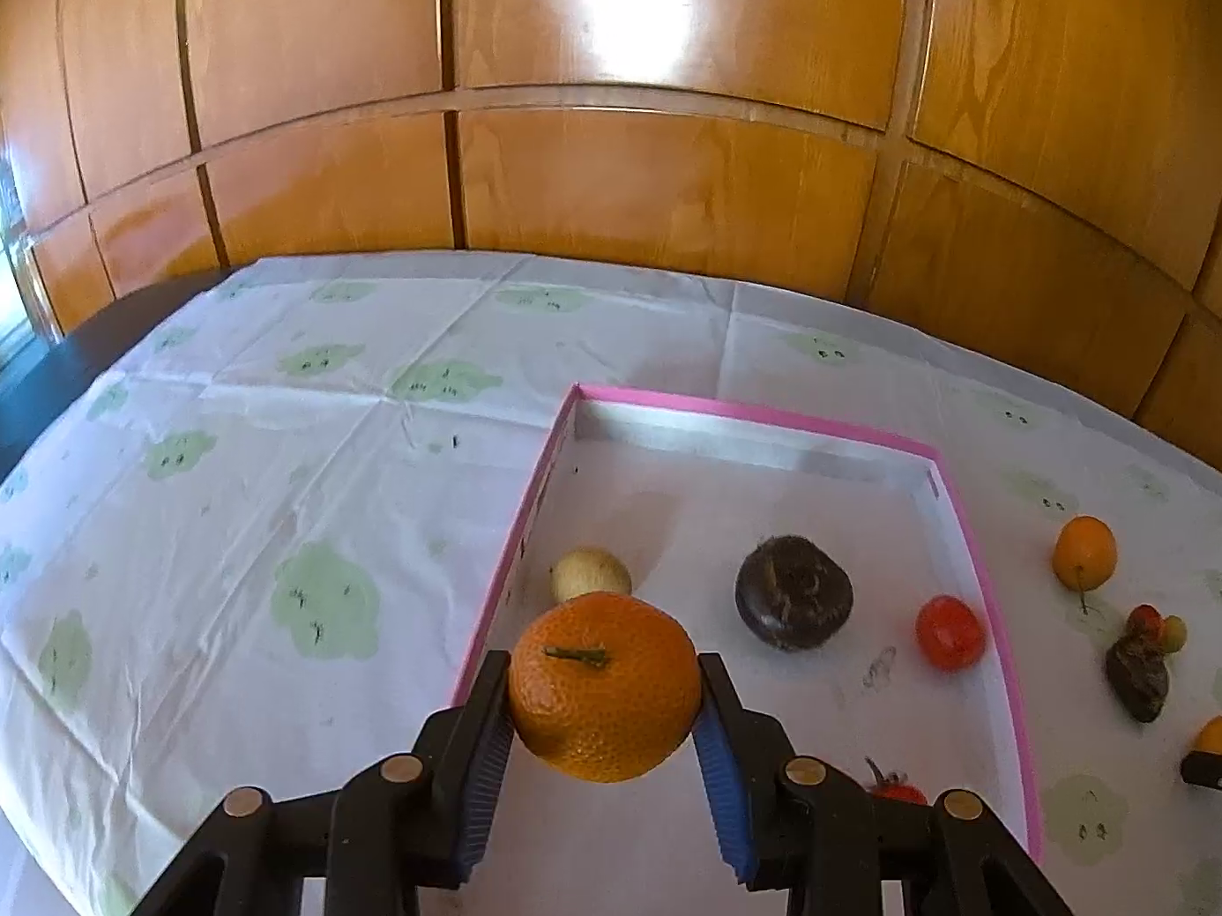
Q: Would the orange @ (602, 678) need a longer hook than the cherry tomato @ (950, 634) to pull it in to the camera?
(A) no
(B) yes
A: A
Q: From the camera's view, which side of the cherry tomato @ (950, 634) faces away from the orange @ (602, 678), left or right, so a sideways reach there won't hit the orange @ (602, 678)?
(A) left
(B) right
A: B
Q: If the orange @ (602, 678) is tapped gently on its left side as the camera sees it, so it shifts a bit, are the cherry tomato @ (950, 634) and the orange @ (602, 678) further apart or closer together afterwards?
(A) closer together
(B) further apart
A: A
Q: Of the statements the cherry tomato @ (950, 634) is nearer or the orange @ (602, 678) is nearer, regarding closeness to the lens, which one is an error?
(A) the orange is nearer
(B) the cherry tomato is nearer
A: B
